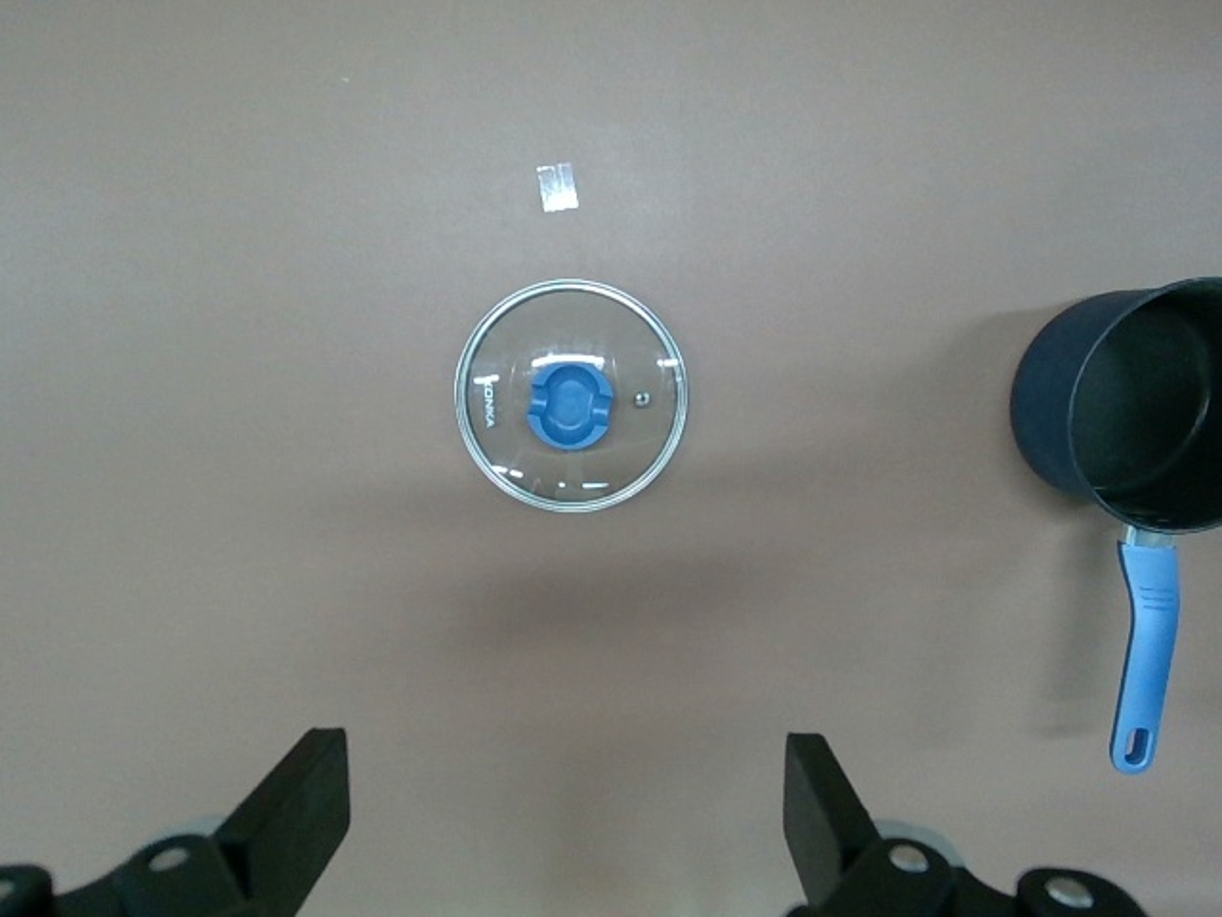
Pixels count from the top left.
[request] What gripper opening do I need for the blue knob (cm)?
[reply] About 5.3 centimeters
[request] depth from camera for the blue knob
In cm, please.
[reply] About 49.7 centimeters
